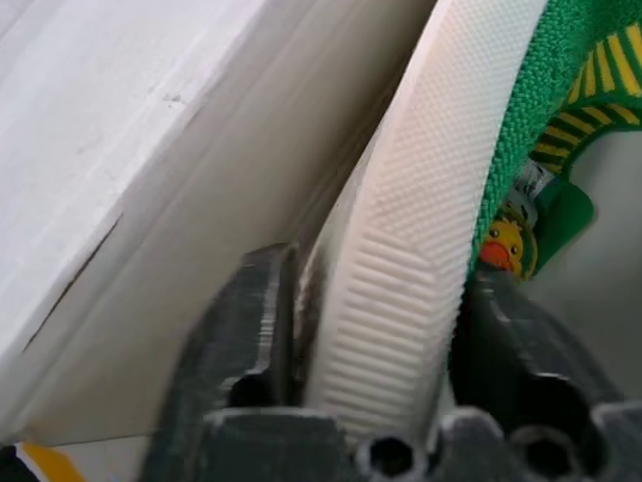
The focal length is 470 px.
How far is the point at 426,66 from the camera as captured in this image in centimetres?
7.6

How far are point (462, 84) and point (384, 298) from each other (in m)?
0.038

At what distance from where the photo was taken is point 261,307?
0.067 m

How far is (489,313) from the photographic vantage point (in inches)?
2.58

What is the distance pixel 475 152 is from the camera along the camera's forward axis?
0.073 metres

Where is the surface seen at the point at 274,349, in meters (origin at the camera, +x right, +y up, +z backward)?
(-0.006, -0.014, -0.062)

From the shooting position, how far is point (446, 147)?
73mm

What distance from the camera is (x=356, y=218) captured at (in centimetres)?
6.8

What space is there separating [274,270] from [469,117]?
0.040 meters

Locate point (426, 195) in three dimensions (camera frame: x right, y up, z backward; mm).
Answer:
(16, 7, -70)

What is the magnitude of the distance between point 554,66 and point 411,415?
2.89 inches

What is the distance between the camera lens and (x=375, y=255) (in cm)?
6.6

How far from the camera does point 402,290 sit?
0.066 m

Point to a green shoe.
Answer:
(420, 194)

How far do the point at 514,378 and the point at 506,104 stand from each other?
4.4cm
